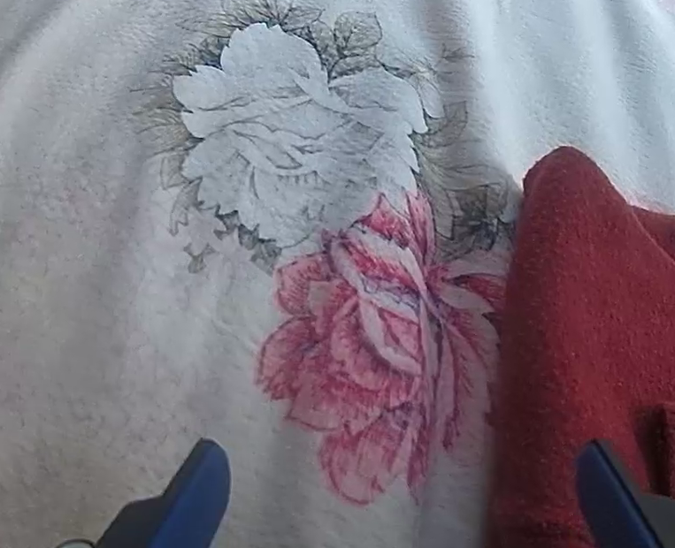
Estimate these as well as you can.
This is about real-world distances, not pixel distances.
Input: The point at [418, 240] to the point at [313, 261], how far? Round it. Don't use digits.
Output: Five centimetres
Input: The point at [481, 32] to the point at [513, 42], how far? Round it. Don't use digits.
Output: Three centimetres
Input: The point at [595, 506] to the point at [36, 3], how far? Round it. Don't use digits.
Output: Thirty-seven centimetres
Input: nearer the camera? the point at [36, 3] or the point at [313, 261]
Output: The point at [313, 261]
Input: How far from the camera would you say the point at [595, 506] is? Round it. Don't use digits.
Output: Ten centimetres
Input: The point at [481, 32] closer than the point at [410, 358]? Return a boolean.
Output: False
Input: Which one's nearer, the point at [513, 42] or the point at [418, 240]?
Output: The point at [418, 240]
